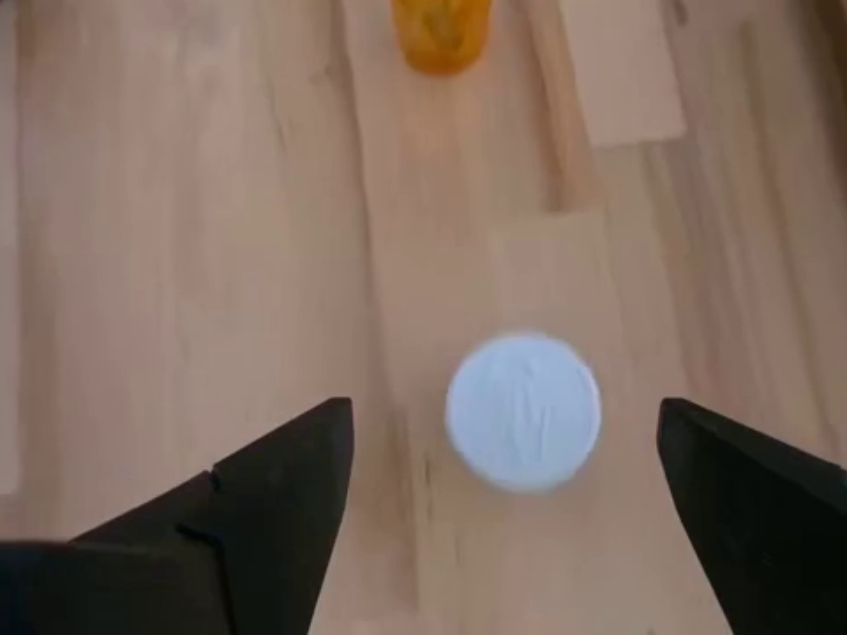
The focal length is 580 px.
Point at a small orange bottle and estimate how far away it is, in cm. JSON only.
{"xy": [440, 32], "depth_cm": 21.3}
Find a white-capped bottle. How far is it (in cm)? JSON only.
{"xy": [523, 411], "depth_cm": 13.9}
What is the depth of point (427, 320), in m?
0.222
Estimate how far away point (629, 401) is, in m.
0.218
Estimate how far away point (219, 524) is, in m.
0.061
